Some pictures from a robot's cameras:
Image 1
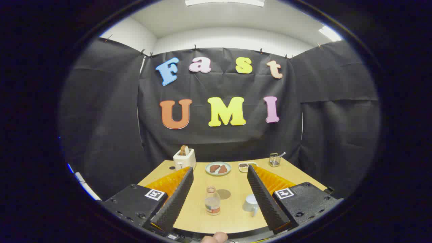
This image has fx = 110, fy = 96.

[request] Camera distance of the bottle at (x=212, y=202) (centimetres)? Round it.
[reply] 29 centimetres
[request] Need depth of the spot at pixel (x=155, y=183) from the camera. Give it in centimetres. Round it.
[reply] 8 centimetres
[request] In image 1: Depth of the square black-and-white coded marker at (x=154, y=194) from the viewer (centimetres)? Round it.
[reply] 6 centimetres
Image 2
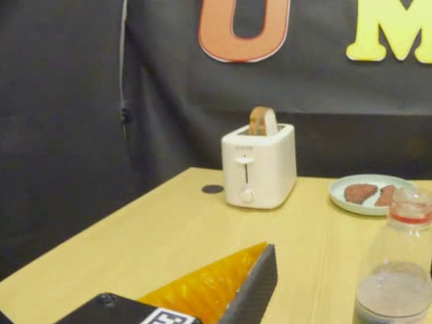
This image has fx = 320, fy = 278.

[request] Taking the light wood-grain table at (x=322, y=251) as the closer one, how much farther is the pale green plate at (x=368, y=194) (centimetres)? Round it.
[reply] 17 centimetres
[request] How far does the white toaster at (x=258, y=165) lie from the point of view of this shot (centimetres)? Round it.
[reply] 60 centimetres
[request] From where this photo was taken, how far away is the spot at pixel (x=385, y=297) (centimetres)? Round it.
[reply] 17 centimetres
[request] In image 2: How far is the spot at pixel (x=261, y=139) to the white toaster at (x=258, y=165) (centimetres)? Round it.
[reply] 6 centimetres
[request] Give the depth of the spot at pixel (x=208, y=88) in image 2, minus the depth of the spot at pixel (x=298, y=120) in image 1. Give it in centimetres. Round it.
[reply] -14 centimetres
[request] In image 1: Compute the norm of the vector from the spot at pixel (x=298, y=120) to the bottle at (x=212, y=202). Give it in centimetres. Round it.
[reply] 124 centimetres
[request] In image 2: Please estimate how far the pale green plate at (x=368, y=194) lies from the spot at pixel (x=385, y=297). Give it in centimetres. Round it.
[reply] 49 centimetres
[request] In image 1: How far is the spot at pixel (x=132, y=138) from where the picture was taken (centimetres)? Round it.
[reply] 77 centimetres
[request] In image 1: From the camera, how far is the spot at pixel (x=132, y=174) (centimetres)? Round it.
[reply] 68 centimetres
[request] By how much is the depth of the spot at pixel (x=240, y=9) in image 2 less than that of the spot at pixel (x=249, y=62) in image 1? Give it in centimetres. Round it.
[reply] 15 centimetres
